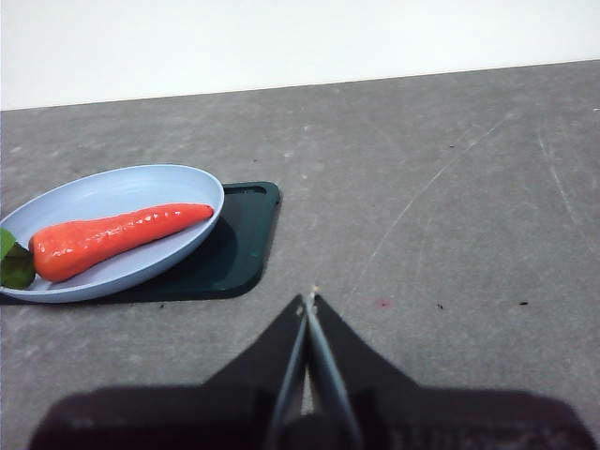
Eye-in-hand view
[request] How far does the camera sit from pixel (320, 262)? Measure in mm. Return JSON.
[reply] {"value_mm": 330}
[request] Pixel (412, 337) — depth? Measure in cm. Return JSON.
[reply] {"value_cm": 26.2}
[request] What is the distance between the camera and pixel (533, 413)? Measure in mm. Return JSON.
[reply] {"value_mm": 54}
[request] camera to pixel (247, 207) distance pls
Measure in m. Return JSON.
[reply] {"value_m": 0.403}
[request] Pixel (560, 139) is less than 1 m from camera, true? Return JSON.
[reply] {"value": true}
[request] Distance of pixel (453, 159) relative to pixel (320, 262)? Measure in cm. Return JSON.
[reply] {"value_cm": 20.9}
